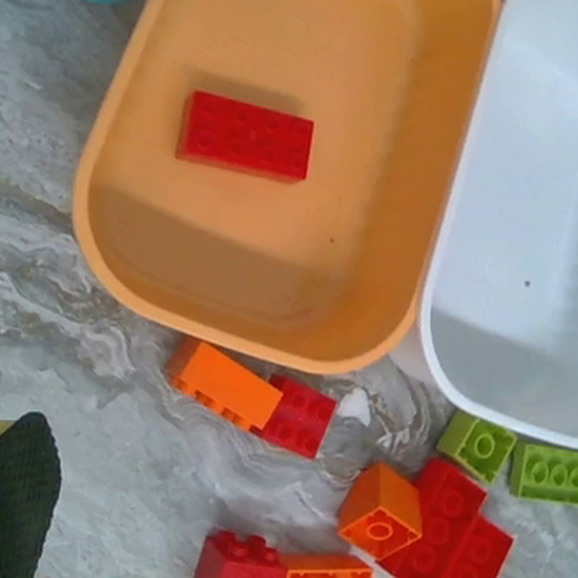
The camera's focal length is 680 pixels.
Would you agree or disagree with calling it a mistake to say the red lego at (245, 134) is left of the gripper from the camera's view?

Disagree

Which side edge of the image is the white tray at (570, 200) not close to, right or left?

Left

